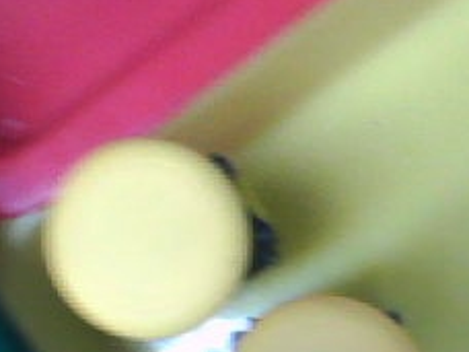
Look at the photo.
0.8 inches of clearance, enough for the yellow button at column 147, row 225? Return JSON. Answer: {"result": false}
